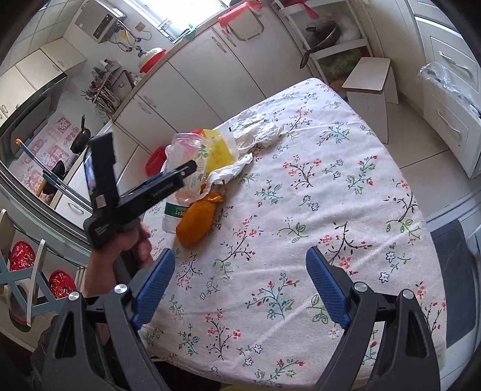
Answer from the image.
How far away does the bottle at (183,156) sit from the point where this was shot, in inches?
around 10.6 inches

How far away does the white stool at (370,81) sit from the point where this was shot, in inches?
around 17.7 inches

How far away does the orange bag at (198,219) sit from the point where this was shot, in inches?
around 10.4 inches

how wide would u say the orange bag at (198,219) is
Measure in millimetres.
around 44 millimetres

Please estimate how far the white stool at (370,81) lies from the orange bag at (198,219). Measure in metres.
around 0.745 metres

